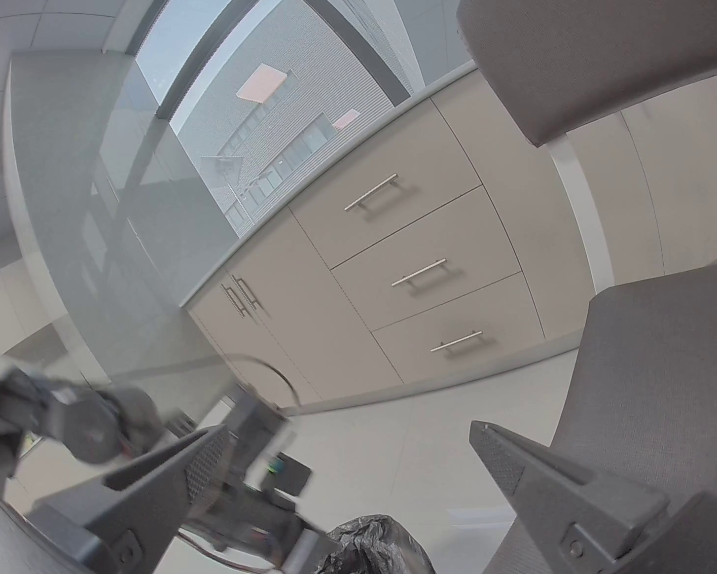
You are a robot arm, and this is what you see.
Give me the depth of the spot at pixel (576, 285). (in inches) about 20.1 inches
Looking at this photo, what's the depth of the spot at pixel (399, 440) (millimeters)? about 732 millimeters
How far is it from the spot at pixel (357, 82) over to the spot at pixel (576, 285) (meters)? about 1.032 meters
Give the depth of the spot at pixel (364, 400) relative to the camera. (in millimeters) about 984 millimeters
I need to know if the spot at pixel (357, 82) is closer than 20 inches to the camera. no
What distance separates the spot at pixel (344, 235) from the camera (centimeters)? about 66.3 centimeters
